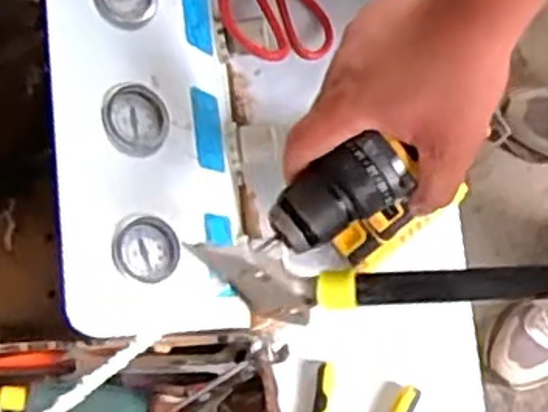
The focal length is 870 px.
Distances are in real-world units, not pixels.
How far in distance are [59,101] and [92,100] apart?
24 mm

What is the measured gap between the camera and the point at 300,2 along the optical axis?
746 mm

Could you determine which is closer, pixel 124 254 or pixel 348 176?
pixel 348 176

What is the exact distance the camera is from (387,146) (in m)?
0.47

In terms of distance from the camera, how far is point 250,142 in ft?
2.23

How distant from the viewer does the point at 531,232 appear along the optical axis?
130.3 cm

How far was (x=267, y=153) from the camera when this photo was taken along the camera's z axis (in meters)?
0.69

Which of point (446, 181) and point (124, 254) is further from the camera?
point (124, 254)

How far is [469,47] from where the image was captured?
42.4 cm

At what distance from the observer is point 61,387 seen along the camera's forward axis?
2.170ft

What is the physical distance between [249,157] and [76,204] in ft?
0.56

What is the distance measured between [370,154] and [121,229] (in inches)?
7.27

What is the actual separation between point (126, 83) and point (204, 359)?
0.701ft

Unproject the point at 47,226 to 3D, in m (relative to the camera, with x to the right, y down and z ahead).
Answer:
(-0.185, 0.016, 0.744)

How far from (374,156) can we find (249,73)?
291 mm

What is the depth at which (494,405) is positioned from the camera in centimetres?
123.1

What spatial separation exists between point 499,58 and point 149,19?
0.929 feet

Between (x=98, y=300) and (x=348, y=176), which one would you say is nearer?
(x=348, y=176)

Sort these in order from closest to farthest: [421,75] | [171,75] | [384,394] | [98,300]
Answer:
[421,75] < [98,300] < [171,75] < [384,394]

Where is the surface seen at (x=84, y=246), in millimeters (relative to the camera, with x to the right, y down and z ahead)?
(-116, 25, 557)

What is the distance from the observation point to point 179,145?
0.61 metres

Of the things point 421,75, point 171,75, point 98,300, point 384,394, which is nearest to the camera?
point 421,75

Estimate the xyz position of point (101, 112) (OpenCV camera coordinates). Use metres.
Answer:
(-0.111, -0.061, 0.583)
